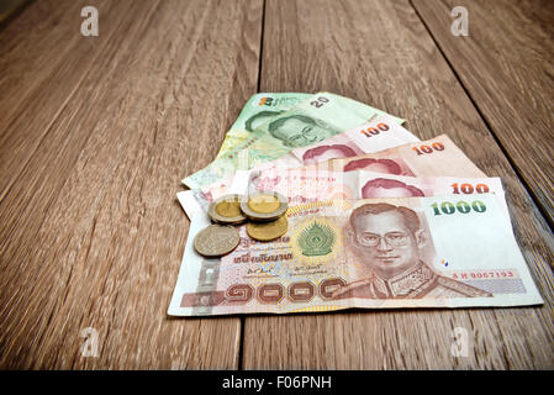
Between the coin at pixel <264, 206> and the 20 baht green banknote at pixel <289, 135>, the one more in the foreground is the coin.
The overall length of the coin at pixel <264, 206> works out to 2.3 cm.
